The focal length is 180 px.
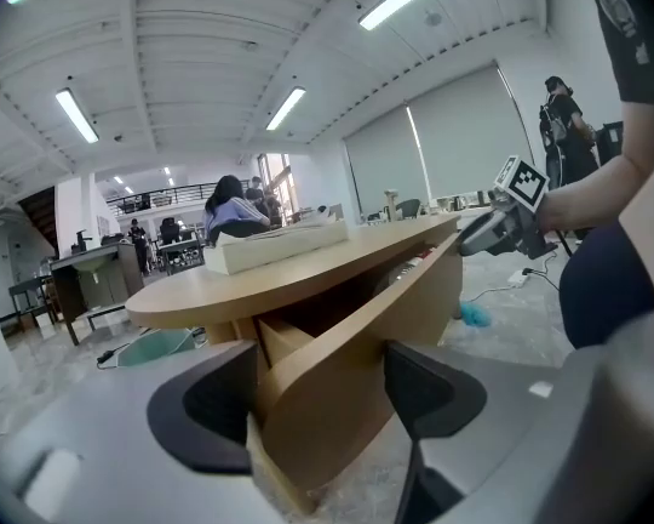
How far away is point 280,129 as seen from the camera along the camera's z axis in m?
3.50

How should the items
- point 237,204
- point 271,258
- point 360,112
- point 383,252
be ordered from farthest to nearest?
point 360,112 > point 237,204 > point 271,258 > point 383,252

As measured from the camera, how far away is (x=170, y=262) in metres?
2.82

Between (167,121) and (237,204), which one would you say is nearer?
(237,204)

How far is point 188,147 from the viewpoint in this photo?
2835mm

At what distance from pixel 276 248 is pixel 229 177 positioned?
1.48 meters

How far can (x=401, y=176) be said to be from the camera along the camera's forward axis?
3281 millimetres

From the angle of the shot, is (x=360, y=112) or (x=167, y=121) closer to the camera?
(x=167, y=121)

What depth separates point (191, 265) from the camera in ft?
10.25

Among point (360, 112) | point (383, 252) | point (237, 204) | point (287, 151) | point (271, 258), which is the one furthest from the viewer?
point (287, 151)

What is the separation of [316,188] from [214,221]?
13.607 ft

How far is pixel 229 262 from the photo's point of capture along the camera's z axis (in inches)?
8.73

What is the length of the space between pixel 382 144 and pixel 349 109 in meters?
1.09

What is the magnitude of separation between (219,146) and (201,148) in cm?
41.0

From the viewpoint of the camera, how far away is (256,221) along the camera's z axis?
1.34 meters

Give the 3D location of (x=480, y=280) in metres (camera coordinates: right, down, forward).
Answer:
(0.999, 0.133, 1.005)

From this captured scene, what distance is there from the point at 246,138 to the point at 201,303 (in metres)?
4.56

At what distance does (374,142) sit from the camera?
11.206 feet

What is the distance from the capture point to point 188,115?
6.868 ft

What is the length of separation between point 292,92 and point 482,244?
310.2cm

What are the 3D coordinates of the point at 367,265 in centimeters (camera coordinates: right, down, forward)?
(4.4, 0.3, 19.7)

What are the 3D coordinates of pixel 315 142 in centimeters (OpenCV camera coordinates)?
(-29.1, -323.7, 439.2)

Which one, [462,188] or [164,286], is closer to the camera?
[164,286]
